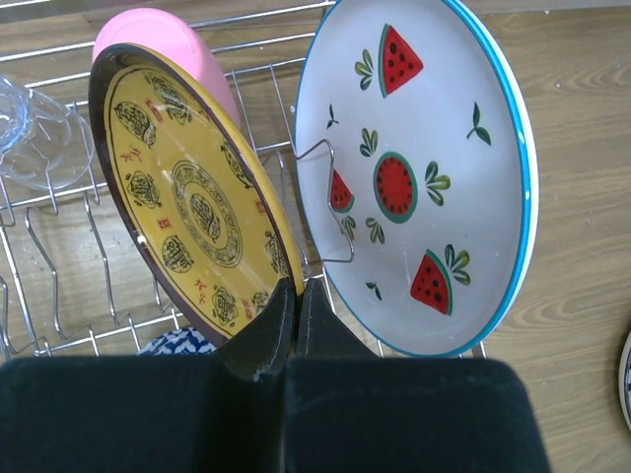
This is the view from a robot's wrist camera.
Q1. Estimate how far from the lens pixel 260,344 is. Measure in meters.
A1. around 0.09m

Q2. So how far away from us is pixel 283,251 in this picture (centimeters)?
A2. around 13cm

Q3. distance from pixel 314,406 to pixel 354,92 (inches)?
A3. around 9in

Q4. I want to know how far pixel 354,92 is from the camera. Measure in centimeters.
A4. around 24cm

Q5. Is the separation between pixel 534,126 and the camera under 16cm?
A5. no

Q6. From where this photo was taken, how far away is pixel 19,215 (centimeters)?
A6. around 30cm

